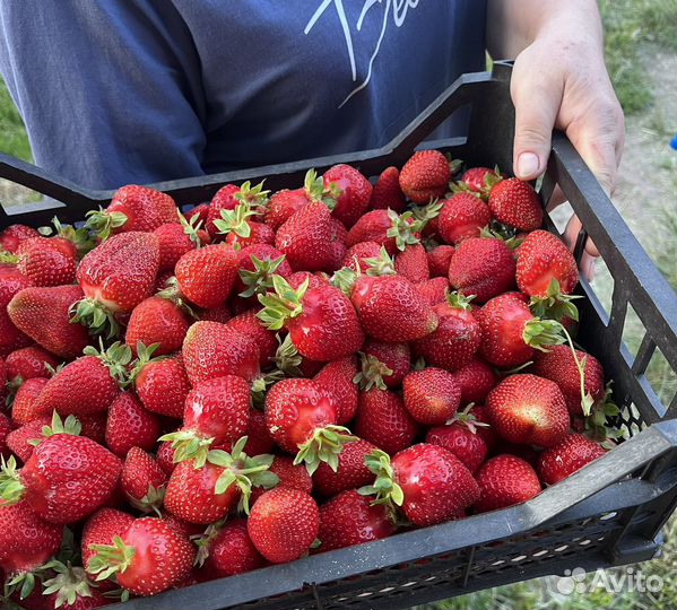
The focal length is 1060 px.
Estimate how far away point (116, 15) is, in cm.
52.1
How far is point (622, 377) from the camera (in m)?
0.497
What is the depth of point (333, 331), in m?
0.455
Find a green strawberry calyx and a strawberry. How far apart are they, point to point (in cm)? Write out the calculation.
Green strawberry calyx: pixel (323, 447), depth ≈ 43.6 cm
Strawberry: pixel (422, 484), depth ≈ 43.3 cm
Difference in the image plane ≈ 4.3 cm
Depth difference = 43.6 - 43.3 = 0.3 cm
Distance = sqrt(difference in the image plane^2 + depth difference^2) = sqrt(4.3^2 + 0.3^2) = 4.3 cm
